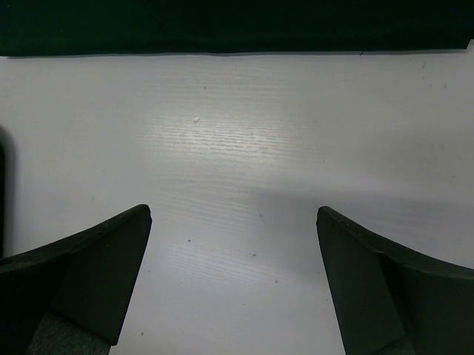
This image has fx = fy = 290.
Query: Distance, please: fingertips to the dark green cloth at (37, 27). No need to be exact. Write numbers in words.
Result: thirty-one centimetres
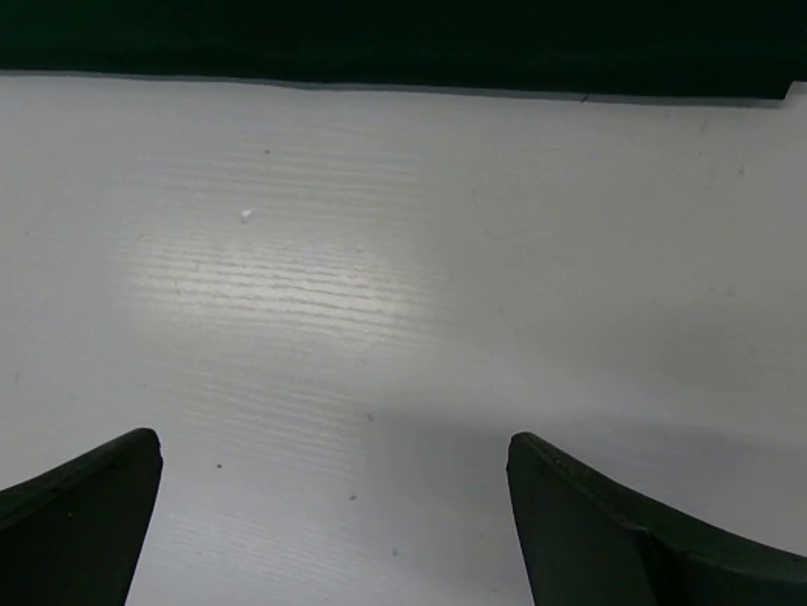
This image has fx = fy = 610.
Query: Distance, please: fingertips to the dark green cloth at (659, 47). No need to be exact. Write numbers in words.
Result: twenty centimetres
